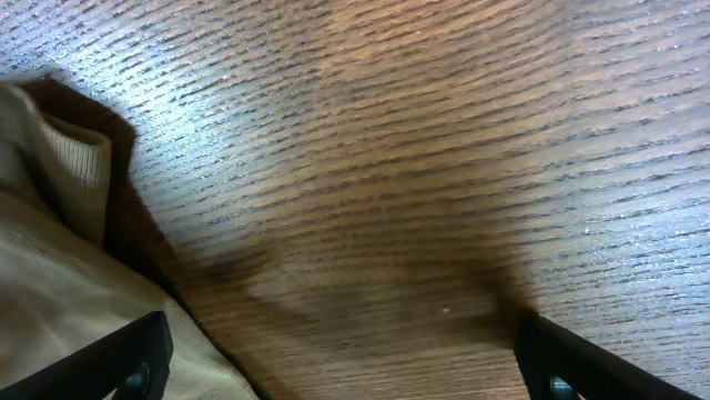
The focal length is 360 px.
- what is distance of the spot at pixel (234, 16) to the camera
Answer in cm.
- Looks like 7.4 cm.
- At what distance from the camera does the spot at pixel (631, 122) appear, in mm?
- Roughly 73 mm from the viewpoint.
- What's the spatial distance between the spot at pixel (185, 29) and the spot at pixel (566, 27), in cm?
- Looks like 7.7 cm.
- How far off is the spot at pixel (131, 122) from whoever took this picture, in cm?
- 8.8 cm or so.
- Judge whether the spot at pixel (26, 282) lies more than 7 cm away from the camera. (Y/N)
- Y
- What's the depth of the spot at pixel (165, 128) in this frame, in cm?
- Somewhere near 8.7 cm.
